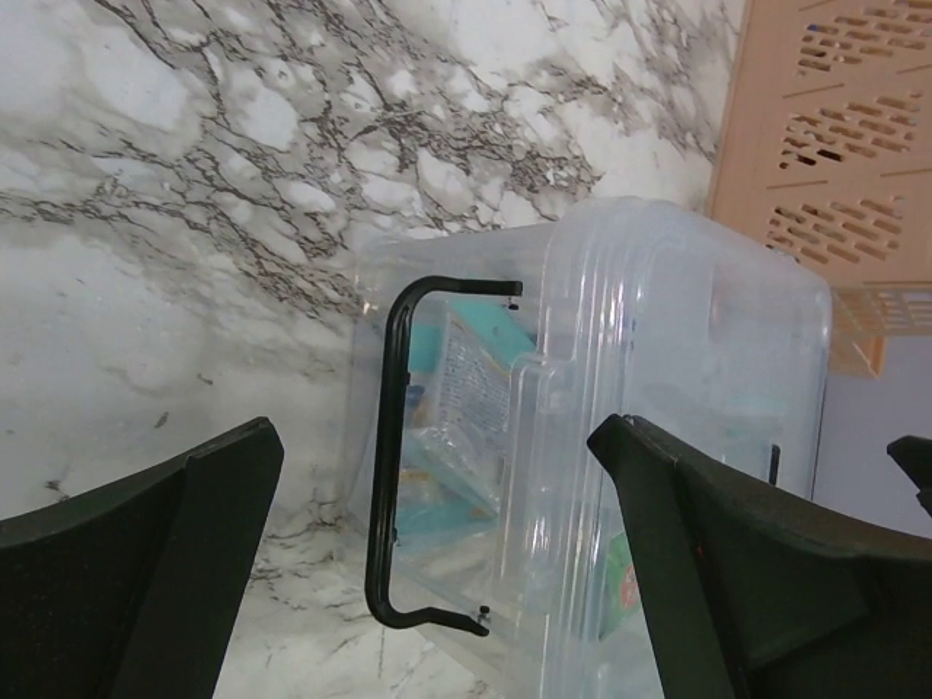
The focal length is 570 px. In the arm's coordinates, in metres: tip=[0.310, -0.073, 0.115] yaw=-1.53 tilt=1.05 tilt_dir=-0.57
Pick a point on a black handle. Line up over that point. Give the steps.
Black handle: pixel (396, 353)
Going straight down, the gripper lands at: (387, 416)
Offset right in the image: about 0.005 m
Offset up in the image: about 0.018 m
Image right, in the arm's axes = (cos(yaw), sin(yaw)) = (cos(-1.53), sin(-1.53)) = (0.041, -0.999)
Image up, in the arm's axes = (-sin(yaw), cos(yaw)) = (0.999, 0.041)
Move = offset right * image right + offset up * image up = 0.005 * (0.041, -0.999) + 0.018 * (0.999, 0.041) = (0.018, -0.004) m
Goal = tip + move = (0.310, -0.073) + (0.018, -0.004) = (0.328, -0.077) m
Length of the move = sqrt(0.018^2 + (-0.004)^2) = 0.018 m
Lined up before the move (within 0.02 m)? 0.018 < 0.02, so yes
